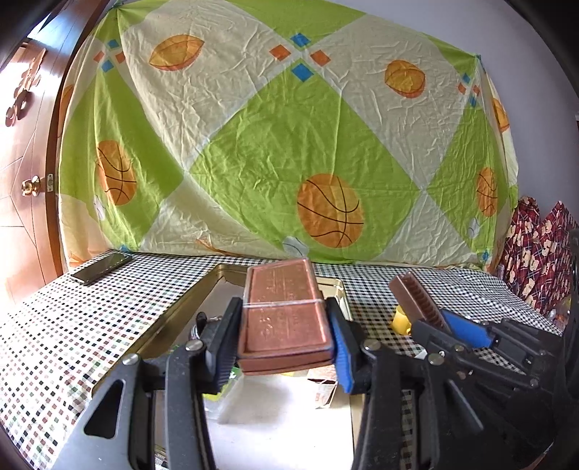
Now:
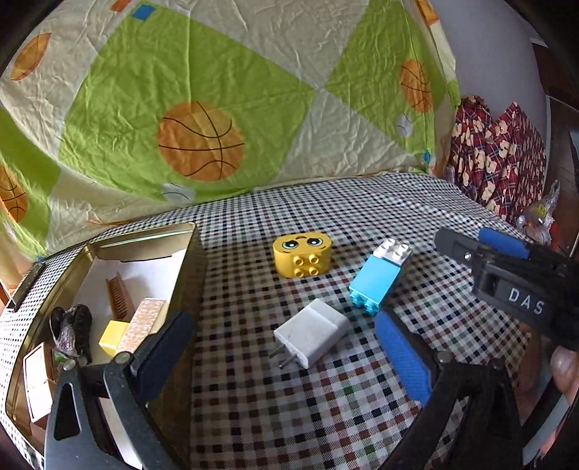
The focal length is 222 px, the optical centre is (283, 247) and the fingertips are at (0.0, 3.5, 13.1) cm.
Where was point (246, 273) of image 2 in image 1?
[370, 326]
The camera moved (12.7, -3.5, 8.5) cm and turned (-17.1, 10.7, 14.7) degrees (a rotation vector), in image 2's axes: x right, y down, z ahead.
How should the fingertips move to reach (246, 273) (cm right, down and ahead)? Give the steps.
Match in image 1: (370, 326)
Lens distortion: too large to triangulate
Estimated depth ≈ 24.9 cm
Right of the camera = (x − centre x) × depth ÷ focal length = (246 − 283) × 24.9 ÷ 222 = -4.1 cm
Down from the camera = (y − centre y) × depth ÷ focal length = (273 − 247) × 24.9 ÷ 222 = 2.9 cm
Offset = (right, down, depth) − fingertips = (-4.1, 2.9, 24.9) − (0.0, 3.5, 13.1) = (-4.1, -0.6, 11.8) cm
Between the fingers? no
